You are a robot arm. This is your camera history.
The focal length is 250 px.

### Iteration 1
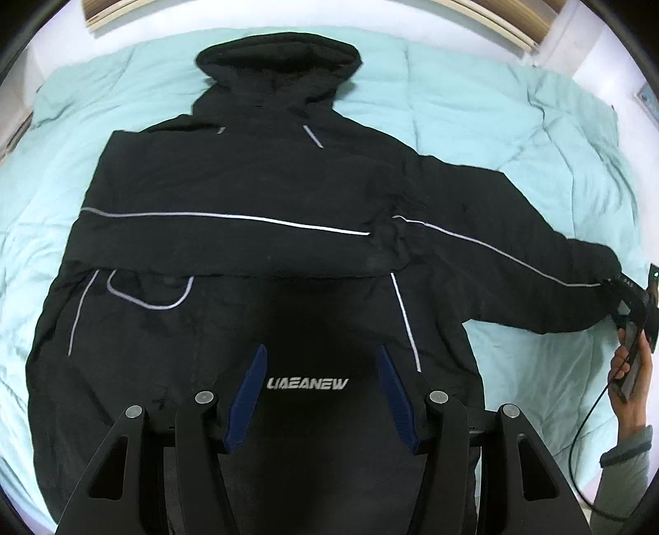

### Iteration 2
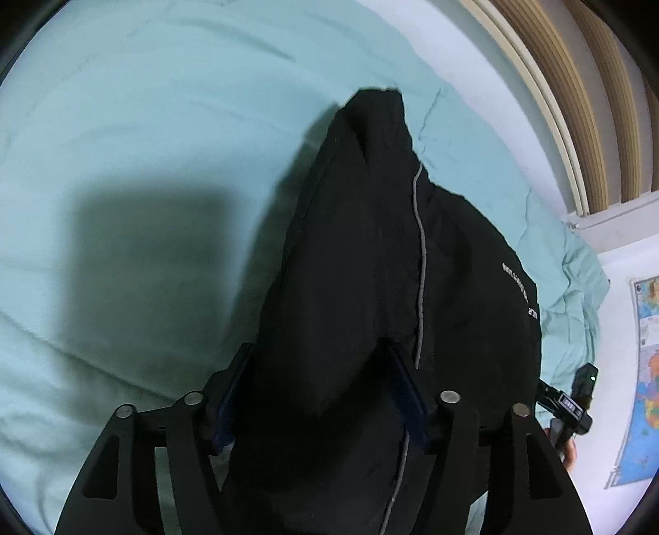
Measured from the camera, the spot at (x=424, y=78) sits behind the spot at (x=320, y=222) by 6.3 inches.
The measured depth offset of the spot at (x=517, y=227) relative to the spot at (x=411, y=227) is 10.4 inches.
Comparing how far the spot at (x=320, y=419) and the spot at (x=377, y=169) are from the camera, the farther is the spot at (x=377, y=169).
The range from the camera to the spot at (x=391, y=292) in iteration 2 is 5.5 inches.
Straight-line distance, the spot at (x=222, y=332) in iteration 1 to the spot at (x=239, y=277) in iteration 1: 2.2 inches.
